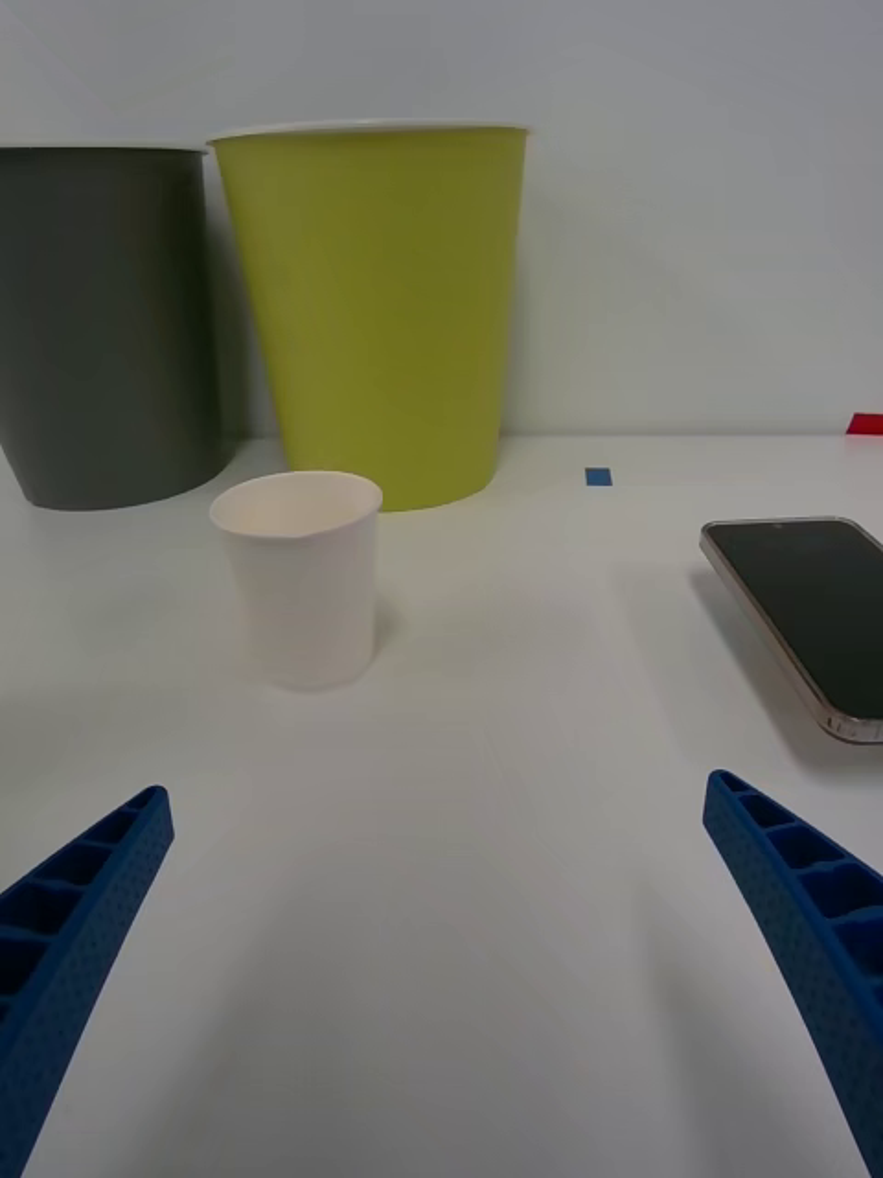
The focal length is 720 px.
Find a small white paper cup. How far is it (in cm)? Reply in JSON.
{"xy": [300, 580], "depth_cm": 28.7}
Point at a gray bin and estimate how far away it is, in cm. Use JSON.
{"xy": [102, 332], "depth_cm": 46.4}
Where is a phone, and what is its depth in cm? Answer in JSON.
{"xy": [808, 608], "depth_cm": 30.1}
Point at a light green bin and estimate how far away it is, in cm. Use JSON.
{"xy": [376, 295], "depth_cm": 42.6}
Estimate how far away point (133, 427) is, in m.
0.503
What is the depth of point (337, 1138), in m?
0.170
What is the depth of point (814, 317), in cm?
57.4
